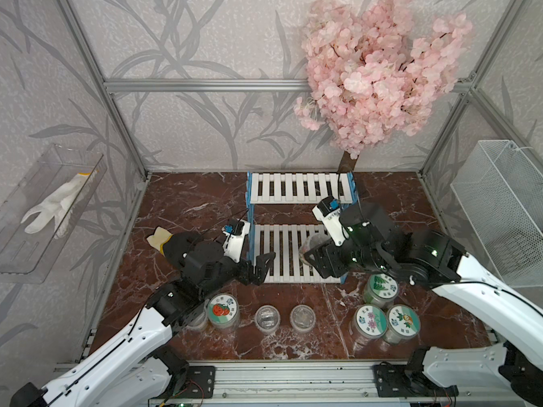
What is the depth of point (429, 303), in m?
0.888
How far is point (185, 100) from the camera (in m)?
1.027
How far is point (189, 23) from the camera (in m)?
0.843
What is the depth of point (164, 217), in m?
1.090
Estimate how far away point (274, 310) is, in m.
0.811
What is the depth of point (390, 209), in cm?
111.4
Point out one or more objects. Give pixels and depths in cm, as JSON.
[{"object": "carrot lid seed container", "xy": [403, 321], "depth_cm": 76.8}]
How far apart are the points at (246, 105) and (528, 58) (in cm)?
81.5
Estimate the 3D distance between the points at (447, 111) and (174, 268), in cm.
108.9
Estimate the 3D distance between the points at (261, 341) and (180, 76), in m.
0.844
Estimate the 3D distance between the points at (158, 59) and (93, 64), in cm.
18.9
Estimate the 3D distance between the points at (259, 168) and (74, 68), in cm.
69.5
